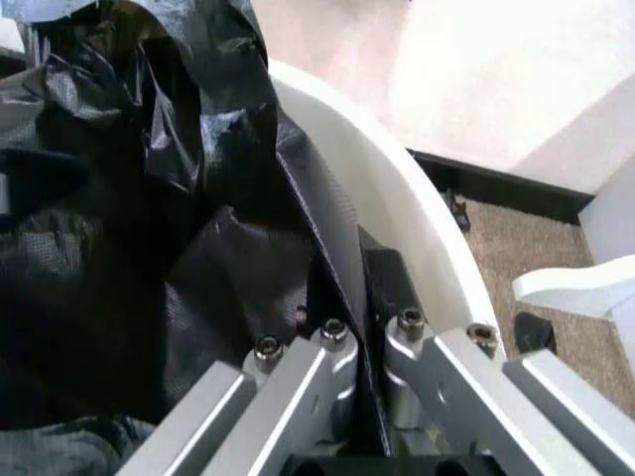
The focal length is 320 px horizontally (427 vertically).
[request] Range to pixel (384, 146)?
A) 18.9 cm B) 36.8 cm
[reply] A
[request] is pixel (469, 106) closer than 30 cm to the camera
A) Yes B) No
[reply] B
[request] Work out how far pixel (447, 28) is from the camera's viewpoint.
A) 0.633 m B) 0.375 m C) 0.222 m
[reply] B
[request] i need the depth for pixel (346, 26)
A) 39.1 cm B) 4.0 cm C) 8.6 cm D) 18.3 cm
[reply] A
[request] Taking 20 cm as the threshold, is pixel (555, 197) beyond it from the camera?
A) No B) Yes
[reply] B
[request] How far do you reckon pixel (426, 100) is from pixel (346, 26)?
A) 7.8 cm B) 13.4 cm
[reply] B
